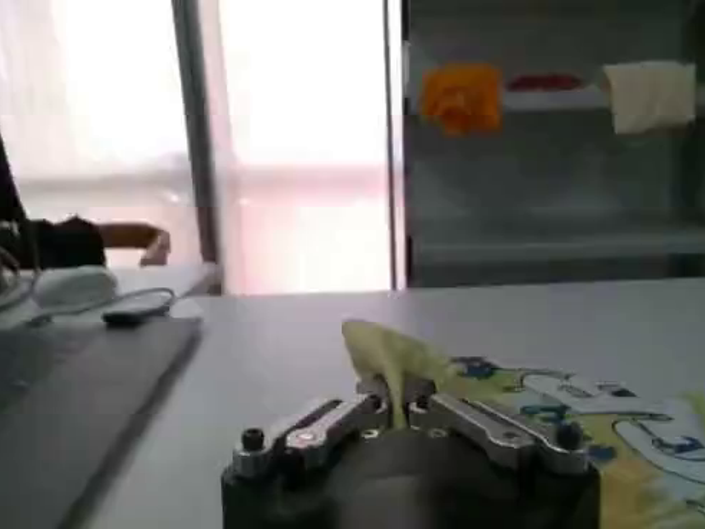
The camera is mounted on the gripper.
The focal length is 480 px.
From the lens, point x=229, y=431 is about 33.4cm away.
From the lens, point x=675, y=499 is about 24.0cm away.
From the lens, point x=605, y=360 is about 40.9cm away.
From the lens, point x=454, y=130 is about 110.9cm away.
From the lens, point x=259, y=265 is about 181.7cm away.
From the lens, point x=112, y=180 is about 179.8cm away.
